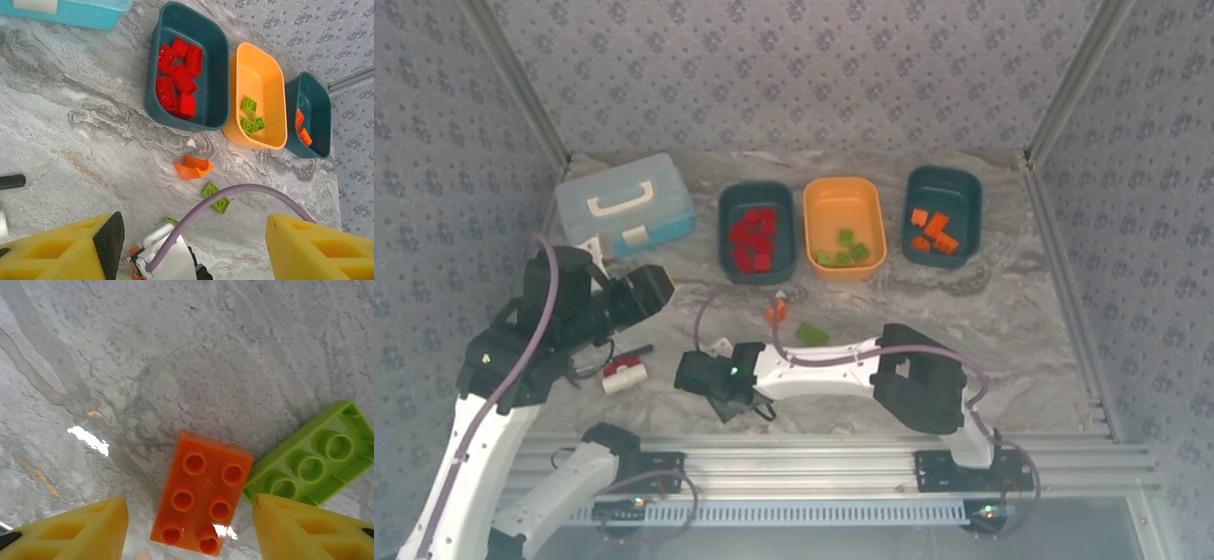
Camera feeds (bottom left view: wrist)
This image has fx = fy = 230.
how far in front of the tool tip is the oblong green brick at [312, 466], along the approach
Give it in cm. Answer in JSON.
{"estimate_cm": 1.7}
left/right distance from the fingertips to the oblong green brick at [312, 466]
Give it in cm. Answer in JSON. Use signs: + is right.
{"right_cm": 5.8}
